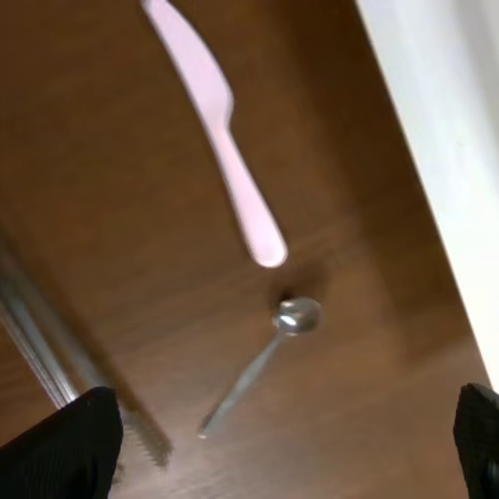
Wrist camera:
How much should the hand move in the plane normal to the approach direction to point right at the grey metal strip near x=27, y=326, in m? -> left: 0.184 m, then down: 0.112 m
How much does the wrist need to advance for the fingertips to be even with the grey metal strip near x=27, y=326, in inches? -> roughly 7.3 in
